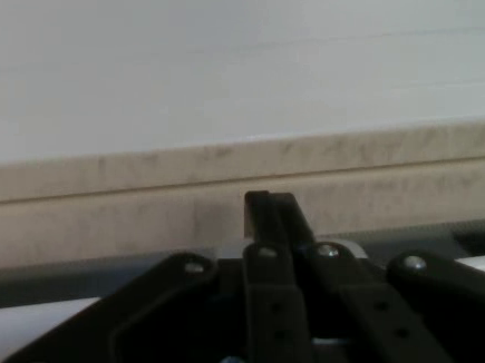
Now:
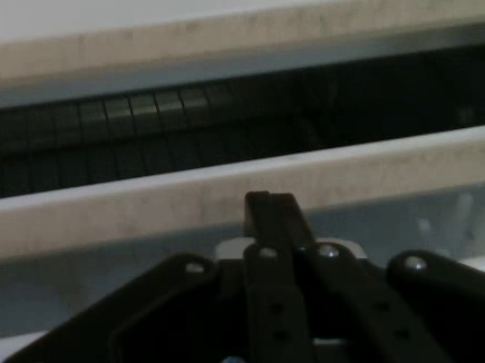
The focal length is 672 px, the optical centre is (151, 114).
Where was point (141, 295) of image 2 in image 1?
on the gripper
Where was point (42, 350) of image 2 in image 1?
on the gripper
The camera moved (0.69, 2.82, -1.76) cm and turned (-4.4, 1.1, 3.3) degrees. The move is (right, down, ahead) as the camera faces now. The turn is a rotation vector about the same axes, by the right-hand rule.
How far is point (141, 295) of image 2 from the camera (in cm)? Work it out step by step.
Same point in image 1: it moves with the camera, so can't triangulate
Depth by eye ≈ 12.2 cm
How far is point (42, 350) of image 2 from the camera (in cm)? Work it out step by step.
Same point in image 1: it moves with the camera, so can't triangulate
Depth by eye ≈ 10.6 cm
